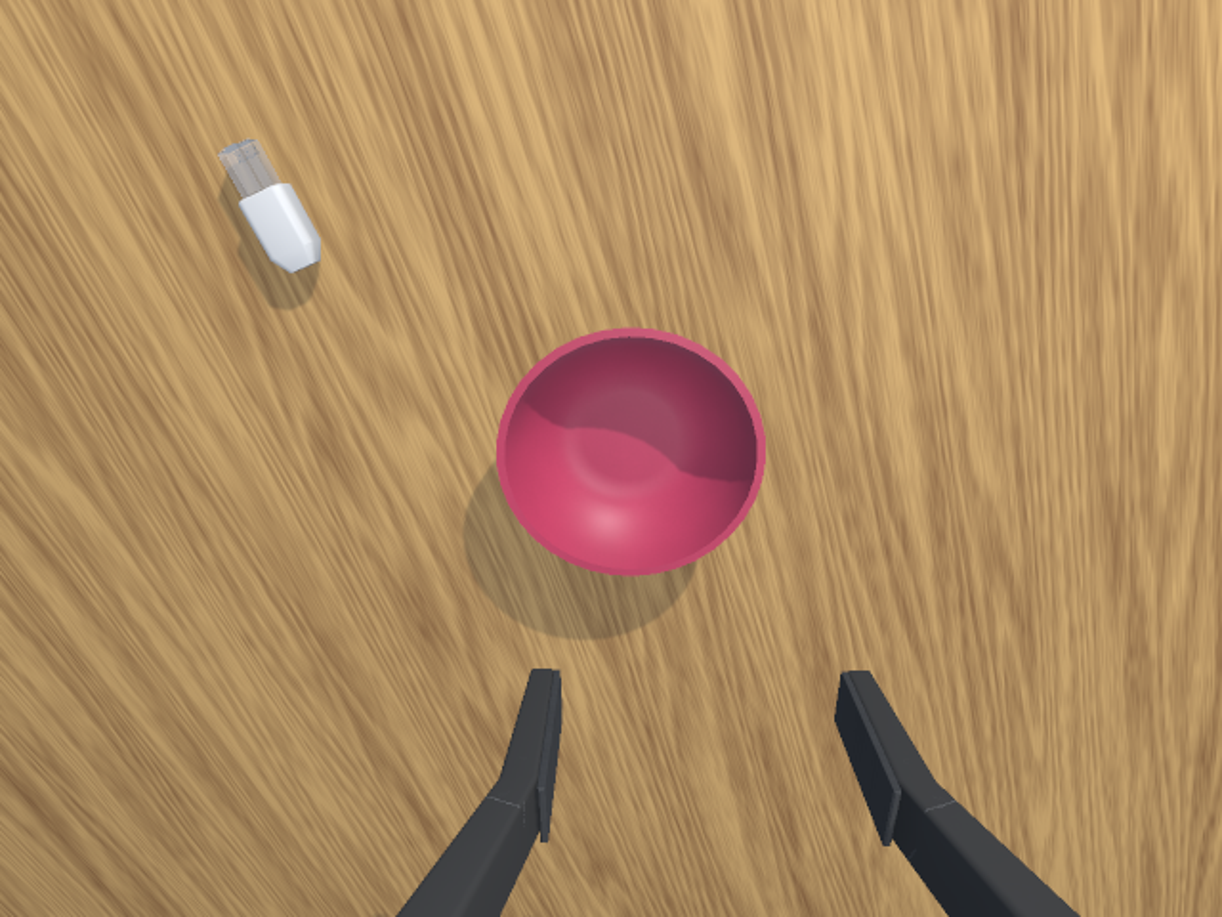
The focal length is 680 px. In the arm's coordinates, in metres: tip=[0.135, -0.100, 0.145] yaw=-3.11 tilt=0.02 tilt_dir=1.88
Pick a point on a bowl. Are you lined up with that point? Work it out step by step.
Bowl: at (631, 451)
Where the gripper would land: (664, 460)
Gap right in the picture ~ -0.013 m
Gap up in the picture ~ 0.003 m
Picture right, in the arm's axes = (cos(yaw), sin(yaw)) = (cos(-3.11), sin(-3.11)) = (-1.000, -0.032)
Picture up, in the arm's axes = (-sin(yaw), cos(yaw)) = (0.032, -1.000)
Move = gap right * picture right + gap up * picture up = -0.013 * (-1.000, -0.032) + 0.003 * (0.032, -1.000) = (0.013, -0.003) m
Target = tip + move = (0.135, -0.100) + (0.013, -0.003) = (0.148, -0.103) m
Distance to move = sqrt(0.013**2 + (-0.003)**2) = 0.013 m
Lined up (within 0.02 m)? 0.013 < 0.02, so yes
